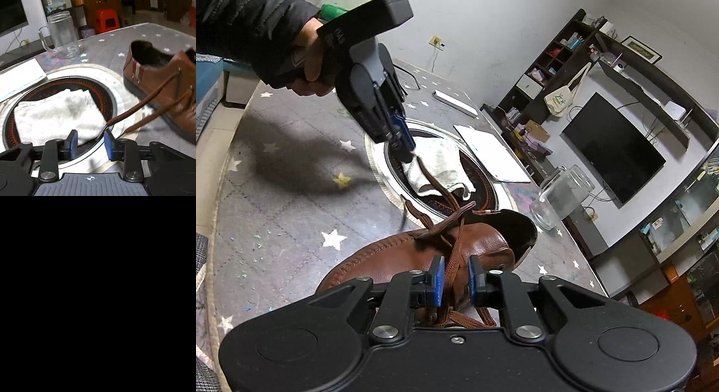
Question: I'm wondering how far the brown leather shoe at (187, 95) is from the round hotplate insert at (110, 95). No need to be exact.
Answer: about 15 cm

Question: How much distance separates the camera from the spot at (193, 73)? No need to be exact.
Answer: about 16 cm

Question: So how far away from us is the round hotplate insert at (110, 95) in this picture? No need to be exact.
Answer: about 28 cm

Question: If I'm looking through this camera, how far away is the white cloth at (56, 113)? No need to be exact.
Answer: about 25 cm

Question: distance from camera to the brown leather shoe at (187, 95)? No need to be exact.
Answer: about 17 cm

